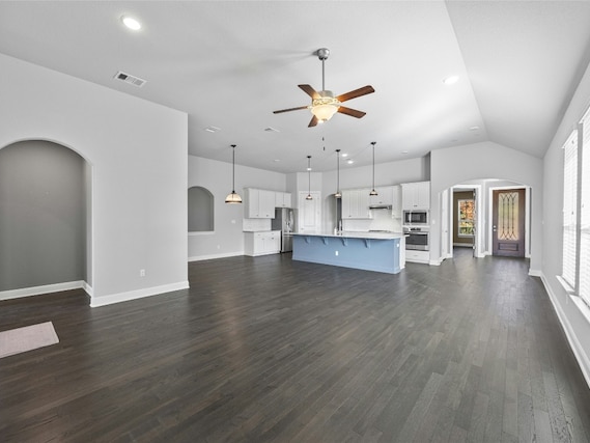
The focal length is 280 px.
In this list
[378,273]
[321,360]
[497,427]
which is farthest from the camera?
[378,273]

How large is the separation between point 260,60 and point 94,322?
381 centimetres

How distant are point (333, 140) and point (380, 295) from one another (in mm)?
3847

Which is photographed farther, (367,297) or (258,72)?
(367,297)

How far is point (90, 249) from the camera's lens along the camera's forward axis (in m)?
4.22

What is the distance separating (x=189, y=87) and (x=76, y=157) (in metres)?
2.74

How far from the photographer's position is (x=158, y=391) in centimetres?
210

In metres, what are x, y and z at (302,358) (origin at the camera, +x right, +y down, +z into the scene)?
(0.07, 1.28, 2.60)

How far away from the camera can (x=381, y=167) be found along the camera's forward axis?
9.46 metres

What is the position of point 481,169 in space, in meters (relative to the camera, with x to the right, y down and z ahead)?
(4.67, -1.30, 7.04)

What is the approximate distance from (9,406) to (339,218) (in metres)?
10.4

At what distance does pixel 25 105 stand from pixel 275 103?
3259mm

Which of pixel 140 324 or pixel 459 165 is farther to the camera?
pixel 459 165

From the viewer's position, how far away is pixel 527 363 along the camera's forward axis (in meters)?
2.55

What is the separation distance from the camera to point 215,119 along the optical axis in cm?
529

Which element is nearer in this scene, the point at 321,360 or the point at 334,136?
the point at 321,360

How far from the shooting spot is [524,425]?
1.79 metres

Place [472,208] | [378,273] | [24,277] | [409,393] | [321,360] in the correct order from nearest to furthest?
[409,393], [321,360], [24,277], [378,273], [472,208]

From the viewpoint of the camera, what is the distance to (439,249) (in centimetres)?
791

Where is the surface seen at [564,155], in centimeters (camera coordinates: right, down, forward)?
(367, -90, 384)

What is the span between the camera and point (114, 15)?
2.58 meters

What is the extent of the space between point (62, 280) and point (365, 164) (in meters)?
8.67

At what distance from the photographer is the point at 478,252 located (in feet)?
30.7
